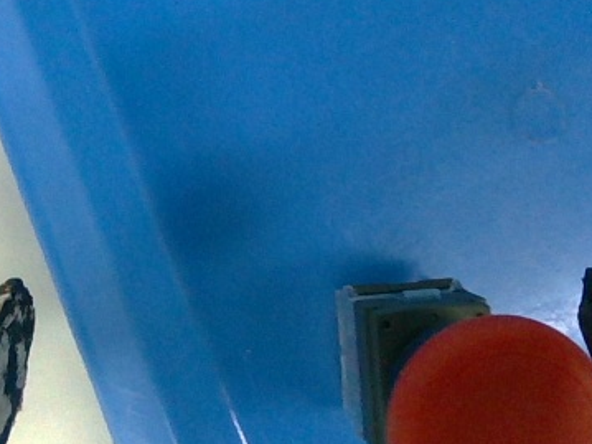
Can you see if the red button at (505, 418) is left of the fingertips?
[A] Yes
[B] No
[B] No
